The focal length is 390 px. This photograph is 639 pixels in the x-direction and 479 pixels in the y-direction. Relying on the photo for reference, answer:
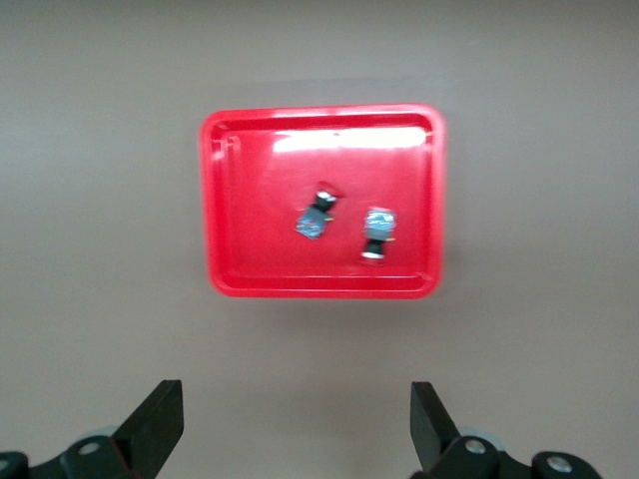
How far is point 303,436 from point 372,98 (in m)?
0.534

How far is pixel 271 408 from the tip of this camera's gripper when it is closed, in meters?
0.509

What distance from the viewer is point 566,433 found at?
58.3 centimetres

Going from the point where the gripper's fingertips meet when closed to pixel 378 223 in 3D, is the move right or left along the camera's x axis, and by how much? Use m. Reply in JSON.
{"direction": "right", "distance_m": 0.087}

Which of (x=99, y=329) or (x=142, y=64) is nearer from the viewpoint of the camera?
(x=142, y=64)

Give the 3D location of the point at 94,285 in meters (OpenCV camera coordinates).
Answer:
(-0.368, 0.068, 0.620)

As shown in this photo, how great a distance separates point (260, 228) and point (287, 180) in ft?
0.269

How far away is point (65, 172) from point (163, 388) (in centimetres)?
58.8

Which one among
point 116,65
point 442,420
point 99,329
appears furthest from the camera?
point 99,329

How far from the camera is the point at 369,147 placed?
544 mm

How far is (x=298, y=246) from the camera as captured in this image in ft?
1.893

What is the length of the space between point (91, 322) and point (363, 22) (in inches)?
24.48

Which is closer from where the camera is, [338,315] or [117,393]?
[338,315]

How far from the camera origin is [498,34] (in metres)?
0.506

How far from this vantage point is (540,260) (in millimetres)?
547

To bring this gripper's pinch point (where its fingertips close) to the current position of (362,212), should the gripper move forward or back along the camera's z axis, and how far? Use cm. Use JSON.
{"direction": "forward", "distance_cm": 39.6}

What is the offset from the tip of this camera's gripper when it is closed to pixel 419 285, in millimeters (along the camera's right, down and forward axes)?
(147, -3, 382)

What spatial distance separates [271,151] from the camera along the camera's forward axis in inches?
21.96

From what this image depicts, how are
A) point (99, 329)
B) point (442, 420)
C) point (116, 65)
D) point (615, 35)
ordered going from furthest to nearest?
1. point (99, 329)
2. point (116, 65)
3. point (615, 35)
4. point (442, 420)

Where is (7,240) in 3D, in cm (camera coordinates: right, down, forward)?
(-51.1, -0.5, 62.2)

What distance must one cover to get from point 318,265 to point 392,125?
228 mm

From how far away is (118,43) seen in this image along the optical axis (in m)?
0.555

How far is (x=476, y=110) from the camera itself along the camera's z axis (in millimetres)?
524

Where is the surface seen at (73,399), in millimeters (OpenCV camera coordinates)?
(-427, 267, 657)

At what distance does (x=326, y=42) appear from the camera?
52.8 cm

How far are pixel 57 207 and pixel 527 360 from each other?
76.0 centimetres

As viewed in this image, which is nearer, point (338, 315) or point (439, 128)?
point (439, 128)
